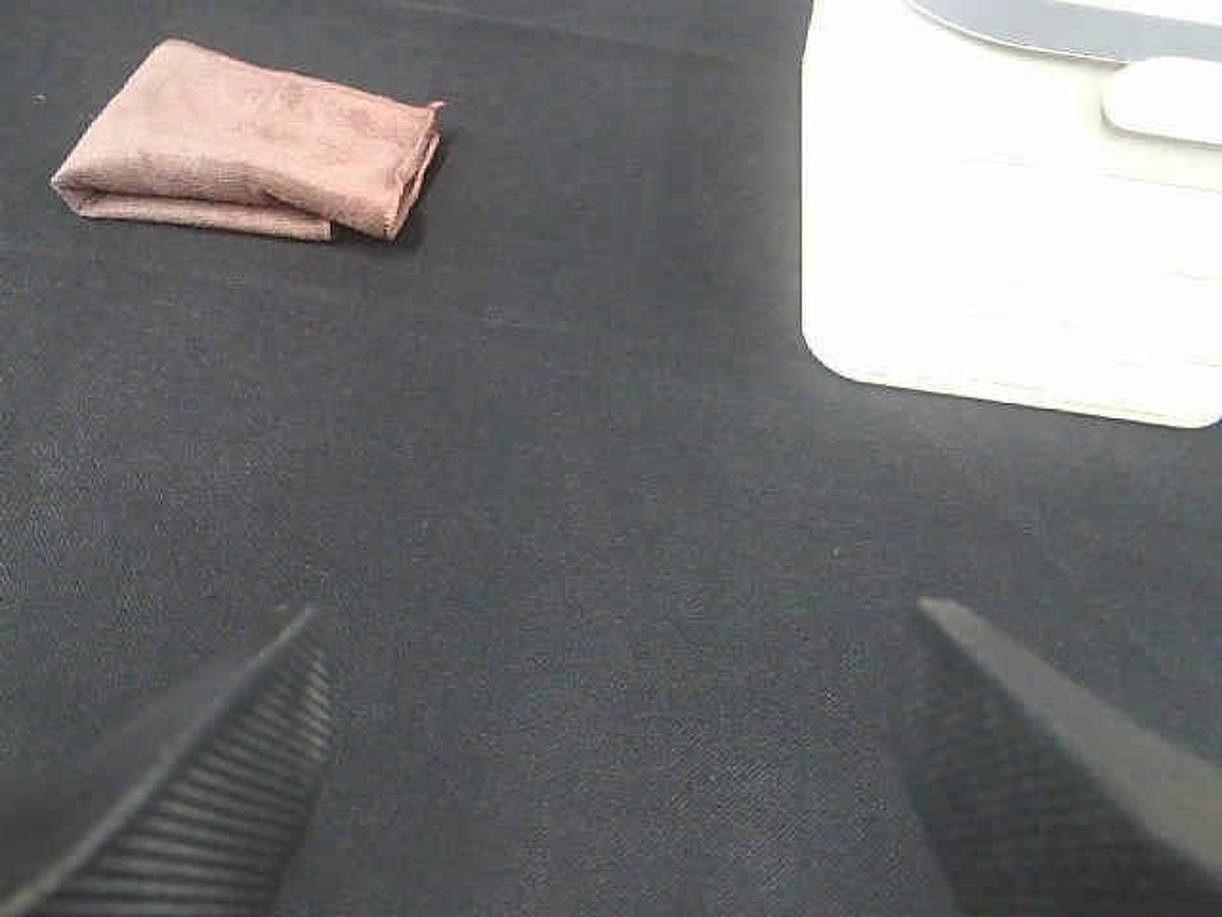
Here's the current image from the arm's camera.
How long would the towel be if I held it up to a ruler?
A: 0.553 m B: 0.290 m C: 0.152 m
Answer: C
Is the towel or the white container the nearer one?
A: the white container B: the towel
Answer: A
